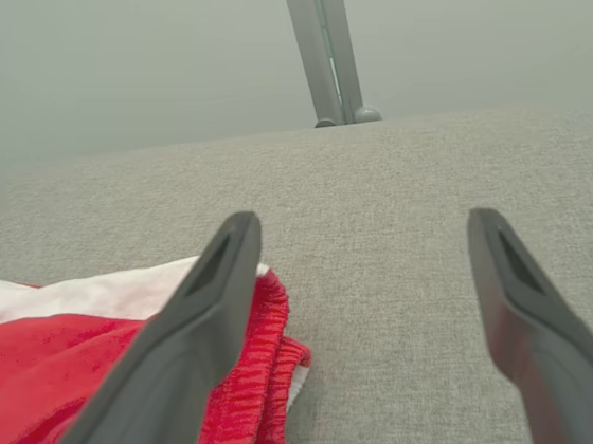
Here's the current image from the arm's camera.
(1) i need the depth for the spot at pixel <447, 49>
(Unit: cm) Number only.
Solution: 62.4
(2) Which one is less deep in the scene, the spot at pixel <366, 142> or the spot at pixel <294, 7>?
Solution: spot at pixel <366, 142>
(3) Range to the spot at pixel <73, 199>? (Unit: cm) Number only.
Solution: 40.4
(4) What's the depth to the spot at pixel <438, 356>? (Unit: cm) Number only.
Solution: 21.3
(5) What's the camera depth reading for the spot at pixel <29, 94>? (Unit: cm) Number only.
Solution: 78.5
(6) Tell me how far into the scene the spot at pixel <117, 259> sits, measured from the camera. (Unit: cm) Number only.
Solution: 31.7
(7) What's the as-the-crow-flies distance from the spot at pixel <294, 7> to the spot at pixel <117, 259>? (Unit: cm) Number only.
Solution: 43.9
